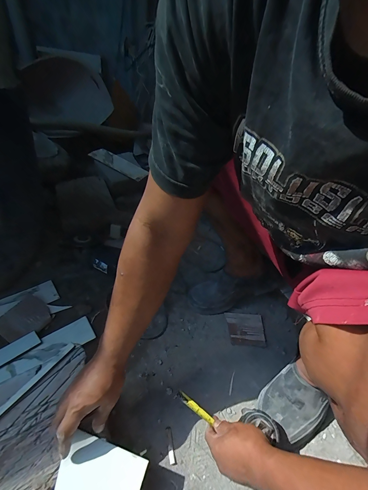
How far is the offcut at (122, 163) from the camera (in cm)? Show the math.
Edges: (93, 151), (145, 177)
Actual span ≈ 27.4 cm
Span in pixels = √((145 - 93)² + (177 - 151)²) = 58 px
Focal length ≈ 230 px
Depth = focal length × actual span / span in pixels = 230 × 27.4 / 58 = 108.7 cm
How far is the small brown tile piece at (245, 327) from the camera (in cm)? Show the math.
Edges: (228, 330), (264, 330)
Actual span ≈ 9.7 cm
Span in pixels = 264 - 228 = 36 px
Depth = focal length × actual span / span in pixels = 230 × 9.7 / 36 = 62.0 cm
